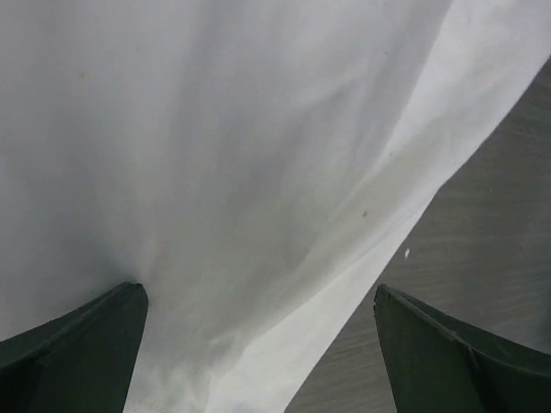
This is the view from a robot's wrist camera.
How far away from the viewer does the white cloth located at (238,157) sit? (in m) A rough figure will do. -> Approximately 0.16m.
